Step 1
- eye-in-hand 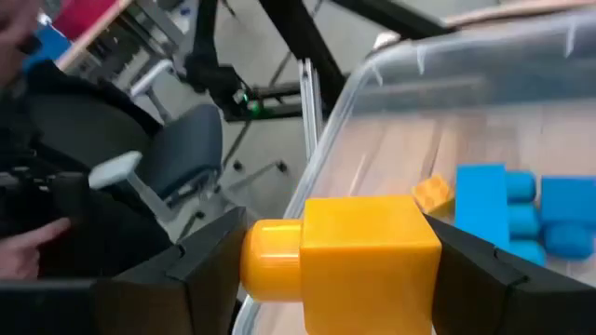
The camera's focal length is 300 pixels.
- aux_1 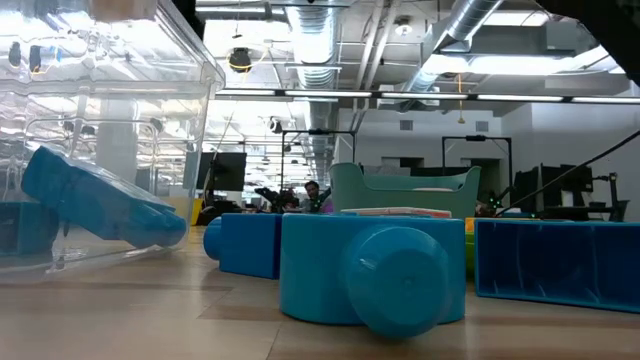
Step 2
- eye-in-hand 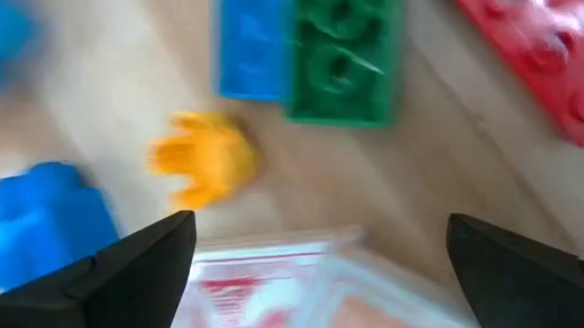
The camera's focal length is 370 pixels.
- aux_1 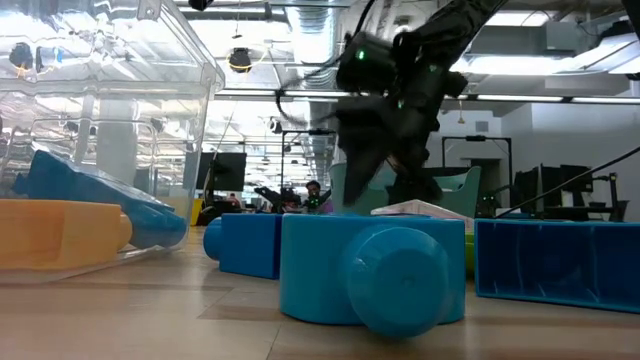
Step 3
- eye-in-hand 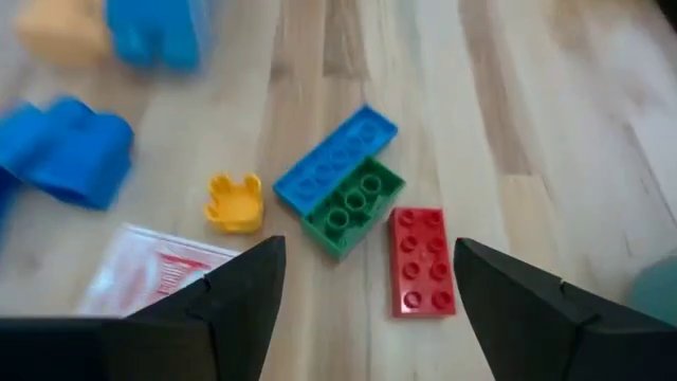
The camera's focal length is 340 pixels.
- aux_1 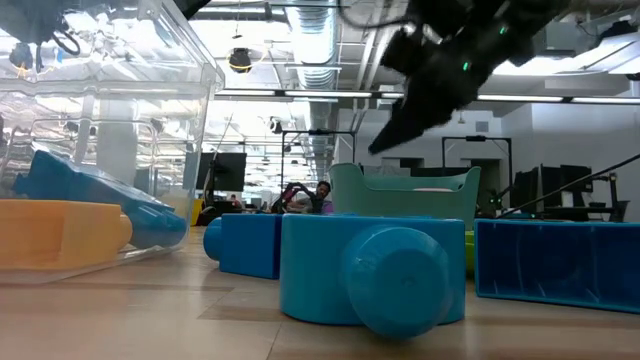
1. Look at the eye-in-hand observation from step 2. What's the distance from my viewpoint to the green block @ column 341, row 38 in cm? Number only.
10.3
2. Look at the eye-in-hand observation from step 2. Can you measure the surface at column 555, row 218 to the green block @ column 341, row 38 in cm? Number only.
8.0
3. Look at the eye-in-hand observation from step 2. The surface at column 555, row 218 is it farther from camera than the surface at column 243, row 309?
No
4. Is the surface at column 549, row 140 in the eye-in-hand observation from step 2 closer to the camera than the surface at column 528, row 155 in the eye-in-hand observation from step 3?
Yes
